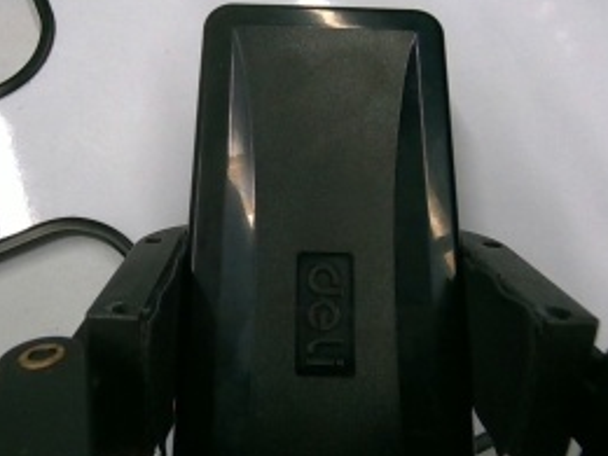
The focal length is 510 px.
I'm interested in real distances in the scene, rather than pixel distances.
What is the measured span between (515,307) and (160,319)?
47mm

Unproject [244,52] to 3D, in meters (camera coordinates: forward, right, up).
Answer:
(0.089, -0.011, 0.031)

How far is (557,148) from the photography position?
13.3 centimetres

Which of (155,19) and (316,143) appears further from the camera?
(155,19)

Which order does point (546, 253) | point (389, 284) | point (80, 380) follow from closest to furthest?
1. point (80, 380)
2. point (389, 284)
3. point (546, 253)

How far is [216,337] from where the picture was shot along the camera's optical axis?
0.075 metres

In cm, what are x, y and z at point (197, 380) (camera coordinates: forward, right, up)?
(7.4, -1.6, -2.3)

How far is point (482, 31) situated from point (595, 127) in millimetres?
38

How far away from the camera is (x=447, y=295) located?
8.0 cm

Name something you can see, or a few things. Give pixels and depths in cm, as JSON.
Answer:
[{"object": "eraser", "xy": [319, 181], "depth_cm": 8.2}]

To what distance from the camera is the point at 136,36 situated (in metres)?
0.132

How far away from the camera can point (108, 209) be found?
0.389 ft

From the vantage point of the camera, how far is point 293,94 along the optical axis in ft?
0.285

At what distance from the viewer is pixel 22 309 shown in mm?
113

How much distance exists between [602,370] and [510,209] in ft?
0.222

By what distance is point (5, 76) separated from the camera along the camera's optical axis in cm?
12.8

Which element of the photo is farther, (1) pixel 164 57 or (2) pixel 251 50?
(1) pixel 164 57

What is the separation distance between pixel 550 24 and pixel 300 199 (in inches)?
4.14
